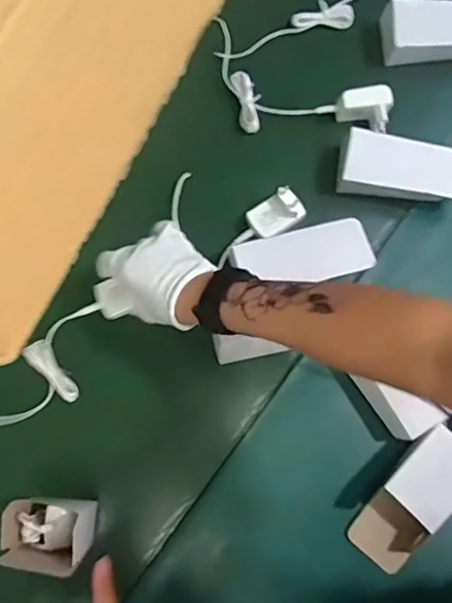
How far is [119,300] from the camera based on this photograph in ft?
1.864

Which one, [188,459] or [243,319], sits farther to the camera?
[188,459]

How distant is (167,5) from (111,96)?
1.59 inches

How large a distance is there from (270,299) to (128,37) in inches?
10.38

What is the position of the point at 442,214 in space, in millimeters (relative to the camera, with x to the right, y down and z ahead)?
(251, -101, 666)

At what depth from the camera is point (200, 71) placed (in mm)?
686

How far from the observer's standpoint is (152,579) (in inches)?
22.25

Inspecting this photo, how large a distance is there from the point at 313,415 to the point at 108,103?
0.473m

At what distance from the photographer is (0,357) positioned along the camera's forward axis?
0.570 ft

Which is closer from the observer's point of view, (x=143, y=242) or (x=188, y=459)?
(x=143, y=242)

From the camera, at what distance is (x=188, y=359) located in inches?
23.83

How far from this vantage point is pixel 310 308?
41.1cm

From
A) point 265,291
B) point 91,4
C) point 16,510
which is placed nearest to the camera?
point 91,4

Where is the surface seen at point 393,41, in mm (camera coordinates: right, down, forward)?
(202, -315, 688)

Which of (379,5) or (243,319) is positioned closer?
(243,319)

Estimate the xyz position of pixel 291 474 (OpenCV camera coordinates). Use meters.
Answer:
(0.069, 0.185, 0.596)

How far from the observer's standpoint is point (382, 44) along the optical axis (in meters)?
0.717

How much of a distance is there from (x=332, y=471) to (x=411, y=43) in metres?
0.508

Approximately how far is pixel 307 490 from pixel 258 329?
24.1cm

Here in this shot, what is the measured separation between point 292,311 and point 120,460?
0.949 ft

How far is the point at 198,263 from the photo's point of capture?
0.495m

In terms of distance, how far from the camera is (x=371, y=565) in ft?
1.891

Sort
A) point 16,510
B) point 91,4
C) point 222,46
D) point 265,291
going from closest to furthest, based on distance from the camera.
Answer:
1. point 91,4
2. point 265,291
3. point 16,510
4. point 222,46
